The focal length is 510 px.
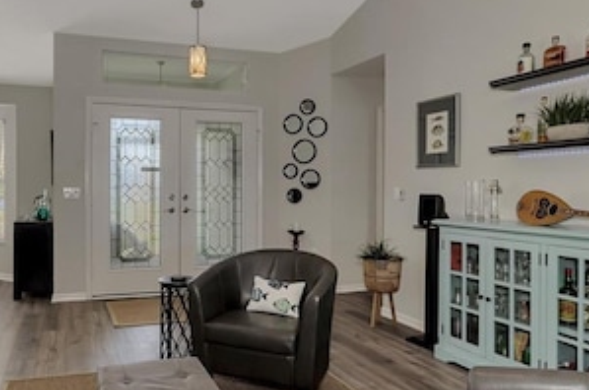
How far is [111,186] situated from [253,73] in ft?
6.68

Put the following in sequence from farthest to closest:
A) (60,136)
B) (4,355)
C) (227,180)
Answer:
(227,180), (60,136), (4,355)

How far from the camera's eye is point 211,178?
220 inches

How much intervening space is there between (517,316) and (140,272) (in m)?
3.48

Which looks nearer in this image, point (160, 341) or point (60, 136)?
point (160, 341)

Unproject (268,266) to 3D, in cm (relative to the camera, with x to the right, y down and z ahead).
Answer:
(-20, 46, 328)

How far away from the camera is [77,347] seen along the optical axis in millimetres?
3528

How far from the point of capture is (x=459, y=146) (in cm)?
416

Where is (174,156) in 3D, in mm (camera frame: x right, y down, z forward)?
(-1329, -417, 5300)

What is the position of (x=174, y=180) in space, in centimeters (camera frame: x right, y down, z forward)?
(-133, -16, 532)

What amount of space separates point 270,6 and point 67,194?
2702 mm

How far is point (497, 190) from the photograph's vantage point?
388cm

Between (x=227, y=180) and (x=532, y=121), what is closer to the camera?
(x=532, y=121)

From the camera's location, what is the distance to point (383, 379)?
11.0 feet

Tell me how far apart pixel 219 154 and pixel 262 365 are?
3280mm

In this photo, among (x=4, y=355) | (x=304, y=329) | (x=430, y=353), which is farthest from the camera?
(x=430, y=353)

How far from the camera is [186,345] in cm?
368

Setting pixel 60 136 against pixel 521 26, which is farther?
pixel 60 136

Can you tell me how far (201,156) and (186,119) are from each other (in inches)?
17.6

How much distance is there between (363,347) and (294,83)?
3.08m

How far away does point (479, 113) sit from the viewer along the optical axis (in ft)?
13.2

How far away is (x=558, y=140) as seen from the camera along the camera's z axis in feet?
10.8

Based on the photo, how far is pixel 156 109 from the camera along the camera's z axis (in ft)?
17.0
